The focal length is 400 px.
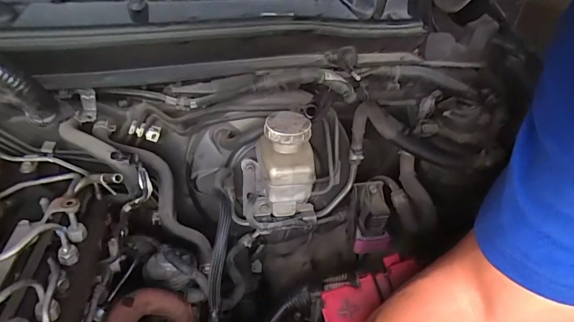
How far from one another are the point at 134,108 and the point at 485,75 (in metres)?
0.56

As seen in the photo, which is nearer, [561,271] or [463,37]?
[561,271]

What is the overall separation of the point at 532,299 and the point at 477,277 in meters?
0.04

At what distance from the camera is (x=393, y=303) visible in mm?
307

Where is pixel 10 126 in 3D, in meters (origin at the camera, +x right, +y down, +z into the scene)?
(-0.414, -0.052, 0.605)

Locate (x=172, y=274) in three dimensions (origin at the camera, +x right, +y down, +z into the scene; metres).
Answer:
(-0.161, 0.158, 0.564)

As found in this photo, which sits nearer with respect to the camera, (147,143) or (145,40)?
(145,40)

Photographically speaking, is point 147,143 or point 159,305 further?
point 147,143

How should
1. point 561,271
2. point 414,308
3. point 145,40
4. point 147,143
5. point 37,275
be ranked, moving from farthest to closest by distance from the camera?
1. point 147,143
2. point 145,40
3. point 37,275
4. point 414,308
5. point 561,271

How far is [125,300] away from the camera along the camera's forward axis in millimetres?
450

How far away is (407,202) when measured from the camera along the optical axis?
1.859 feet

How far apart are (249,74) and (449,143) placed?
27.8 centimetres

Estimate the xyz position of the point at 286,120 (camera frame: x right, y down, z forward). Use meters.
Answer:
(0.000, -0.048, 0.477)

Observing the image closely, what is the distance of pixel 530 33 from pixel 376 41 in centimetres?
20.8

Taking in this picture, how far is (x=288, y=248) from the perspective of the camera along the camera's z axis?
73.7 cm

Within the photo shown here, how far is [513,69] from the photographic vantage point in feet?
1.86

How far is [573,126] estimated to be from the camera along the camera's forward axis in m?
0.21

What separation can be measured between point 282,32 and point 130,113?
28.5cm

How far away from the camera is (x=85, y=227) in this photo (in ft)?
1.49

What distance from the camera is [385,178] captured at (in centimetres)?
59.7

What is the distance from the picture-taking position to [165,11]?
0.48 metres

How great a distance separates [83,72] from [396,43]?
0.43 metres

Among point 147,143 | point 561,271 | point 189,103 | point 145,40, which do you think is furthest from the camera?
point 147,143
